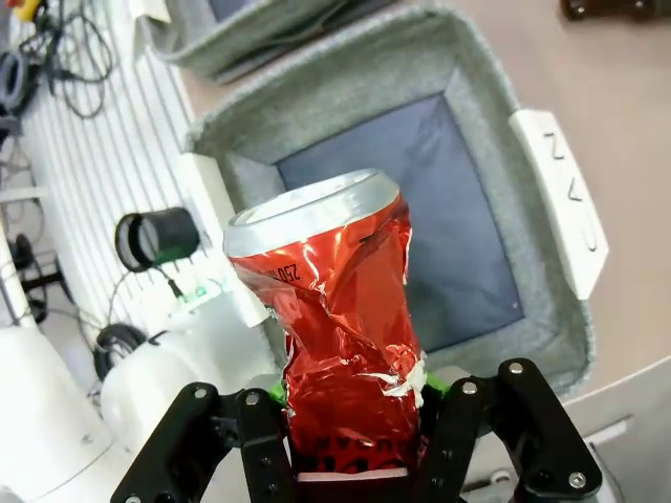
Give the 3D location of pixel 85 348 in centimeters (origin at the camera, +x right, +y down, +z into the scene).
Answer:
(-50.1, 17.8, 64.0)

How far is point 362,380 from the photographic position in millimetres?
103

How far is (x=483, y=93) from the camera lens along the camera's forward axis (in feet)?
0.85

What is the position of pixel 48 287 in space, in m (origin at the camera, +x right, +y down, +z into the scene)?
(-0.568, 0.055, 0.608)

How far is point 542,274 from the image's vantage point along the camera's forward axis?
11.33 inches

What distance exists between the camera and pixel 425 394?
0.380ft

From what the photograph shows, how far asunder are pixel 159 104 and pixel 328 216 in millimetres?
538

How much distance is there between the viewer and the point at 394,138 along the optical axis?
0.32m

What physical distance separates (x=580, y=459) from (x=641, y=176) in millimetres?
328

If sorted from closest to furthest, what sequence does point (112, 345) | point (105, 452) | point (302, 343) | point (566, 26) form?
point (302, 343) < point (105, 452) < point (566, 26) < point (112, 345)

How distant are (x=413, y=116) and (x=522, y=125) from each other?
0.12 m

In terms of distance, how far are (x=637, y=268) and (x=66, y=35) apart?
94.8cm

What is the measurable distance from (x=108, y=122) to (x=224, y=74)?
345mm

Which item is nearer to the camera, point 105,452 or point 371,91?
point 105,452

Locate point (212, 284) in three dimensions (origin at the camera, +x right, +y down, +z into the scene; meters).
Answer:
(-0.171, 0.034, 0.512)

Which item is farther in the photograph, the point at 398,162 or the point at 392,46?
the point at 398,162

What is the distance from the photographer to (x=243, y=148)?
0.32m

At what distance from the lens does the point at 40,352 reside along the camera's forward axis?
229 millimetres

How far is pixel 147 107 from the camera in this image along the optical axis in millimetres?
513

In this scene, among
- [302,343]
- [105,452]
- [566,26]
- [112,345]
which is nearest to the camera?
[302,343]

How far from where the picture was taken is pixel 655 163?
0.865 ft

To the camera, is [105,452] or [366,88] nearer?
[105,452]

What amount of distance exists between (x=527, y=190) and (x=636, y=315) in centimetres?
18.9
